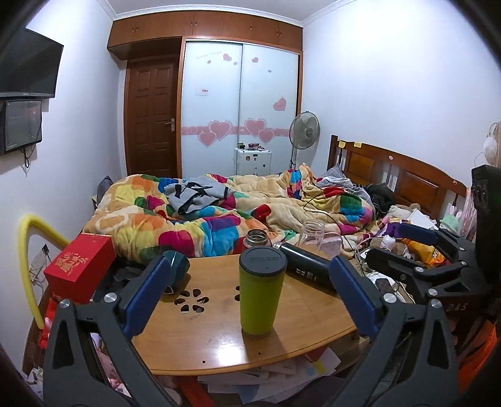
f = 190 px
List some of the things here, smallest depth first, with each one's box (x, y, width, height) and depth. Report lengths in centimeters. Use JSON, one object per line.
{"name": "green tumbler", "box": [239, 246, 48, 90], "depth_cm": 23.3}
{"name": "black thermos bottle", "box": [273, 242, 60, 47], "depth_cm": 42.7}
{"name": "clear glass jar", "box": [297, 220, 28, 34], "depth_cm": 49.1}
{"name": "colorful blanket", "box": [84, 164, 290, 100], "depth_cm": 64.5}
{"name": "electric fan", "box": [289, 111, 31, 58], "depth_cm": 190.0}
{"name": "white suitcase", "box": [234, 148, 37, 28], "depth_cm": 200.3}
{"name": "wooden door", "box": [125, 58, 53, 120], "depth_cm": 249.2}

